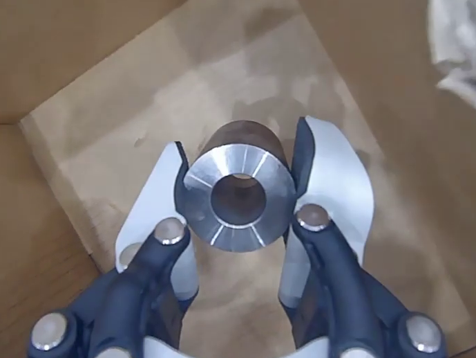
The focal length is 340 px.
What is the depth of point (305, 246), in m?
0.09
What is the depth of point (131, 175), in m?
0.24
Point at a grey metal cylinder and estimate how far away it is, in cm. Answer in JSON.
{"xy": [238, 187], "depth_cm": 11.1}
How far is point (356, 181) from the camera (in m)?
0.10
